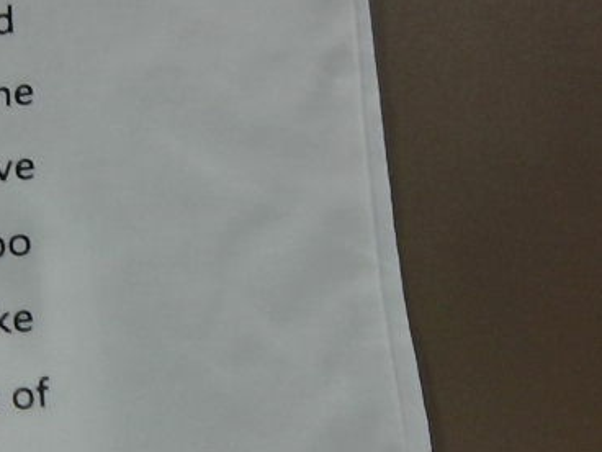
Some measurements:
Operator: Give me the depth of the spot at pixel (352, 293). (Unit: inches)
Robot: 8.4 inches
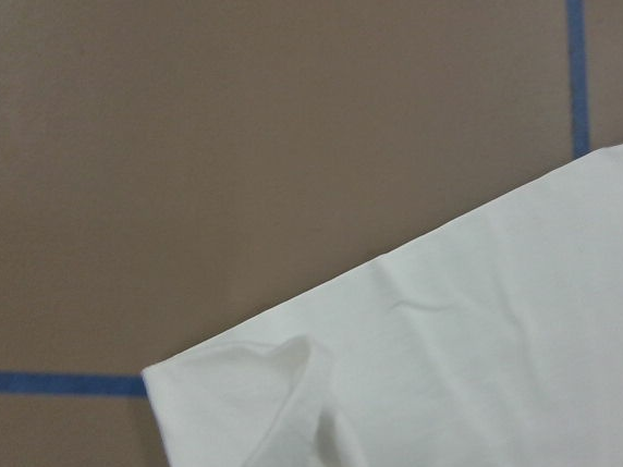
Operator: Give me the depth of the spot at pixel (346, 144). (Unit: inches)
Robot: 11.1 inches
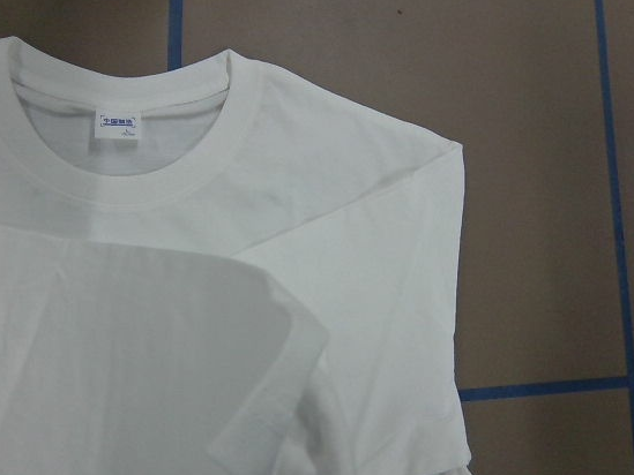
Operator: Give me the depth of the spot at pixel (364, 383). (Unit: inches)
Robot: 15.9 inches
